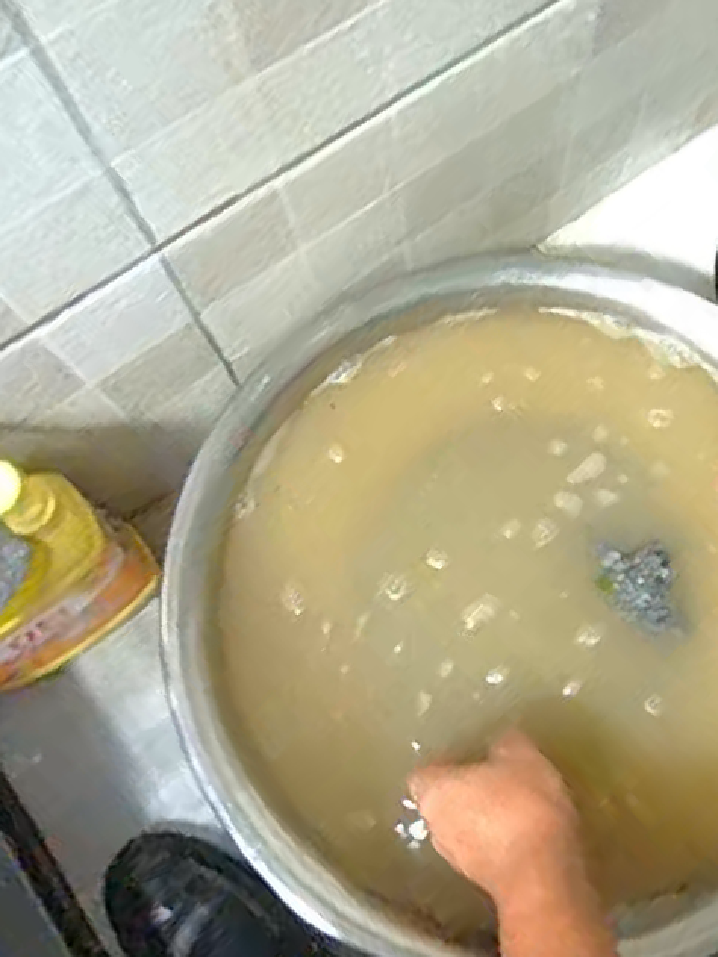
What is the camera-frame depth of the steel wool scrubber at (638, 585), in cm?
59.6
